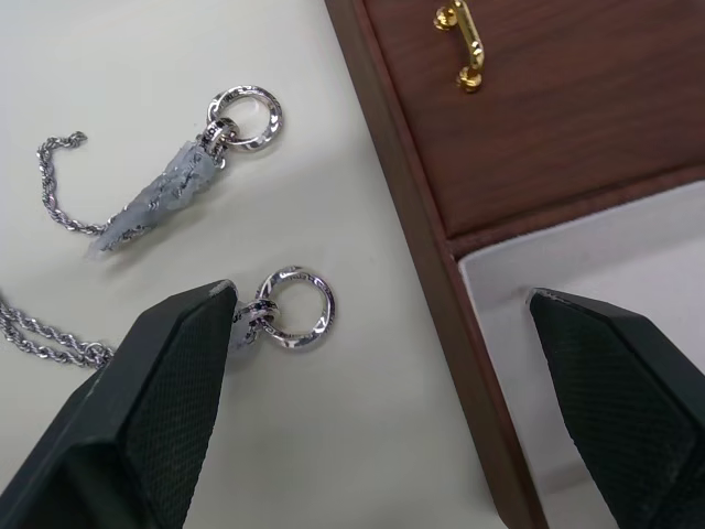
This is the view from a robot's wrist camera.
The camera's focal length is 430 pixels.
The distance from the camera to the small gold handle at (474, 42) is 9.2 centimeters.
Taking depth into account, the small gold handle at (474, 42) and the point at (427, 148) are 2.5 centimeters apart.
The point at (666, 397) sits 6.0 centimeters from the camera.
Measured from the camera, the point at (388, 128) is 10.2 centimeters away.
From where the picture was taken, the point at (315, 251) is about 11.6 centimeters away.
The depth of the point at (400, 395) is 10.9 centimeters.
From the viewpoint of this photo, the point at (246, 365) is 10.9 centimeters away.
